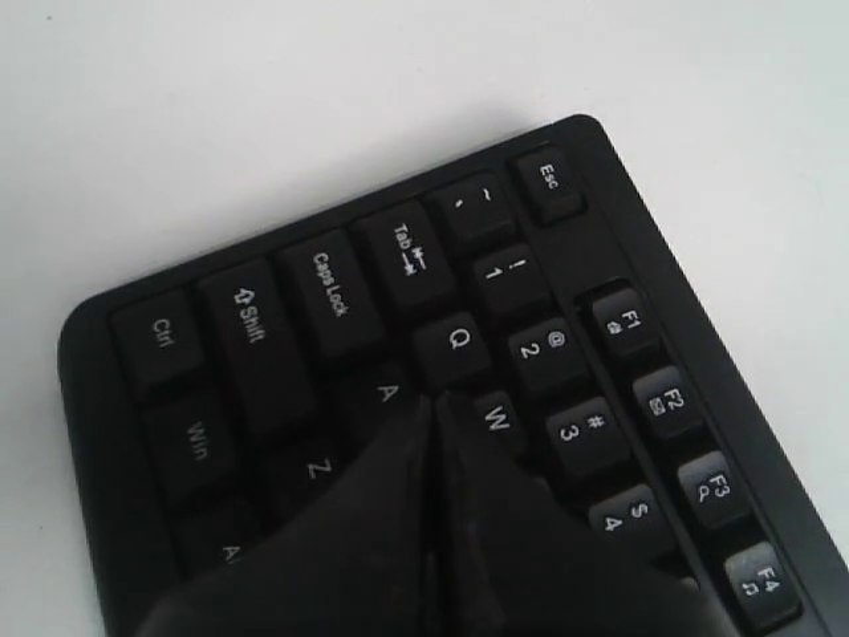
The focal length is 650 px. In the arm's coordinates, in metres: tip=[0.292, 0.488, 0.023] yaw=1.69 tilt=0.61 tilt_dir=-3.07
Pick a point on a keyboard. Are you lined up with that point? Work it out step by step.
Keyboard: at (511, 278)
Going straight down, the gripper lands at: (422, 472)
Gap right in the image ≈ 0.018 m
Gap up in the image ≈ 0.042 m
Image right, in the arm's axes = (cos(yaw), sin(yaw)) = (cos(1.69), sin(1.69)) = (-0.119, 0.993)
Image up, in the arm's axes = (-sin(yaw), cos(yaw)) = (-0.993, -0.119)
Move = gap right × image right + gap up × image up = 0.018 × (-0.119, 0.993) + 0.042 × (-0.993, -0.119) = (-0.044, 0.013) m
Goal = tip + move = (0.292, 0.488) + (-0.044, 0.013) = (0.248, 0.501) m
Length of the move = √((-0.044)² + 0.013²) = 0.046 m
Lined up (within 0.02 m)? 0.046 ≥ 0.02, so no
